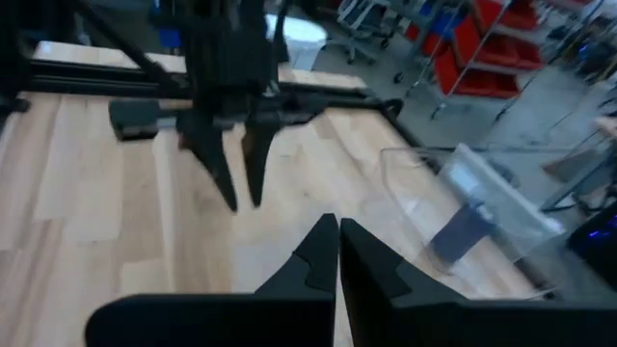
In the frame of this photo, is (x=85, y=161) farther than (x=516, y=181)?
No

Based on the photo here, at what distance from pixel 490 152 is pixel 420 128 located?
0.760 metres

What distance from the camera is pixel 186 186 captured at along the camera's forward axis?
0.452 metres

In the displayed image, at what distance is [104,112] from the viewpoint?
0.514 m

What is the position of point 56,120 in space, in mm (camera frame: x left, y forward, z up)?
(385, 469, 83)

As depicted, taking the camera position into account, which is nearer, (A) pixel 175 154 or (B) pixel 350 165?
(A) pixel 175 154

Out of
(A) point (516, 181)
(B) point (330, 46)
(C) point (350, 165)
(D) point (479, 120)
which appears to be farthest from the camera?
(B) point (330, 46)

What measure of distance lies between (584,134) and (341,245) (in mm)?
4902

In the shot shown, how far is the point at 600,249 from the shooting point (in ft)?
6.960

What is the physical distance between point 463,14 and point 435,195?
9.752 ft

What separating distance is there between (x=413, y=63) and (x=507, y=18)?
100.4 centimetres

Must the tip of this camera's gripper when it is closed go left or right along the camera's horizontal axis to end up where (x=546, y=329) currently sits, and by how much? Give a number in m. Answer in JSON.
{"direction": "right", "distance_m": 0.017}

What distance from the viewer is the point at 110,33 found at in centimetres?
48.4

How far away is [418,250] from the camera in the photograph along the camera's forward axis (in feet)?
1.620

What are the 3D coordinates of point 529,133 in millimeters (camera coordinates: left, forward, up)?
(-2501, 3542, 480)

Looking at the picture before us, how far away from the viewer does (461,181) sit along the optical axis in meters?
0.459

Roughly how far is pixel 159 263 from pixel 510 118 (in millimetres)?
4282

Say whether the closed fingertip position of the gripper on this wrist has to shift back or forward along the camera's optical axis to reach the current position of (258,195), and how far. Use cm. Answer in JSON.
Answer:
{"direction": "forward", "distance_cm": 17.0}

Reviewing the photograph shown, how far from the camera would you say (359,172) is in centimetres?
60.3

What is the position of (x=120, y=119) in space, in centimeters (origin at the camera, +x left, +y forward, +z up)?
(13.6, 22.2, 4.0)

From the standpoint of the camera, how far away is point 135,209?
1.310ft

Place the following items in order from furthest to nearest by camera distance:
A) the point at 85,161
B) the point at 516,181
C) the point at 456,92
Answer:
the point at 456,92
the point at 516,181
the point at 85,161

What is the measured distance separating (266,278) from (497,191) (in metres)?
0.334

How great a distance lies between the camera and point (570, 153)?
3241mm

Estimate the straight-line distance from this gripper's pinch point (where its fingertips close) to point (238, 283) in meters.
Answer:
0.296

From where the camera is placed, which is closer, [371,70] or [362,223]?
[362,223]

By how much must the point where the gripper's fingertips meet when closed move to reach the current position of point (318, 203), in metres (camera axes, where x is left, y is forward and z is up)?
(-0.002, 0.396, -0.027)
